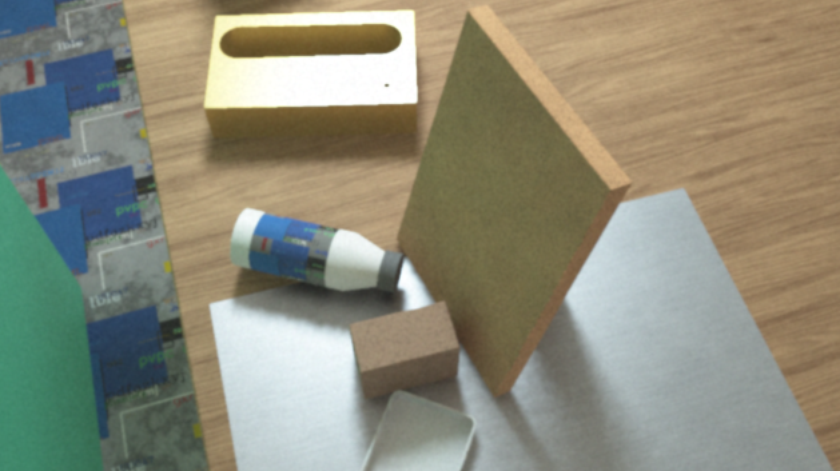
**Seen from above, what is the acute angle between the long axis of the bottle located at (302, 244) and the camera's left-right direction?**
15°.

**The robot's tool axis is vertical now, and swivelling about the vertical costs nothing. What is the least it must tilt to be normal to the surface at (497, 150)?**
76°.

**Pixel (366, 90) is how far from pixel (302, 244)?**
0.16 m.

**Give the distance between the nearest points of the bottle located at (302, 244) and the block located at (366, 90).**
0.09 m.

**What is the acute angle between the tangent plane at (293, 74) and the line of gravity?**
90°.

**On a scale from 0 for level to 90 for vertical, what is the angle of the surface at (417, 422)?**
0°.

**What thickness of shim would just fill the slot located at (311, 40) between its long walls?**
0.04 m.

